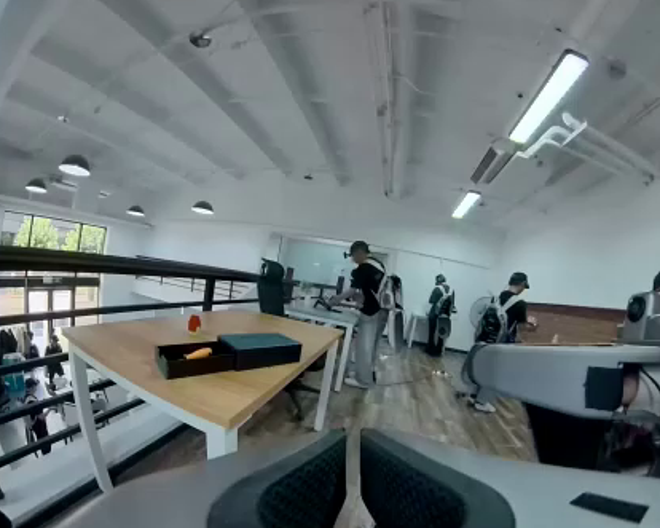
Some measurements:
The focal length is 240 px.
Can you tell if pixel <180, 163> is more than 9.1 metres away from the camera?
Answer: no
Please report the distance between the lens and the box at <192, 359>. In metres, please.
Answer: 0.54 metres
Depth reading at pixel <259, 112>, in metres?
Answer: 3.97 metres
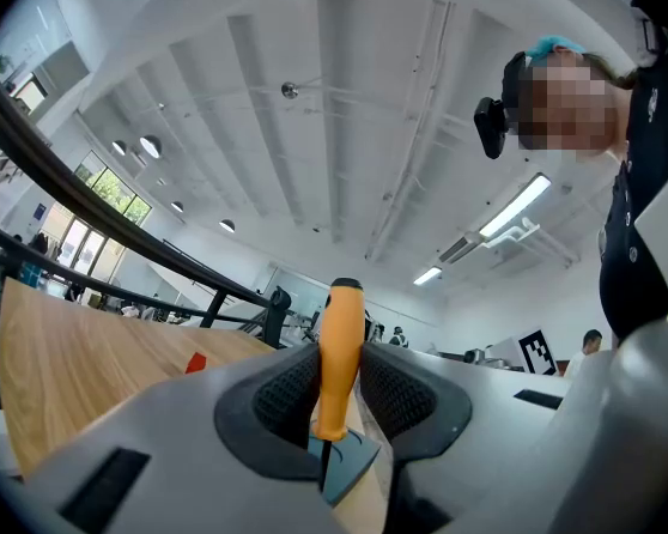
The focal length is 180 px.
Can you tell if the screwdriver at <340, 347> is more than 0.17 metres away from the camera?
Answer: no
Please report the distance between the lens and pixel <481, 267>. In metres, please.
Answer: 3.39 metres
Depth reading at pixel <419, 190>, in metres?
Answer: 2.77 metres
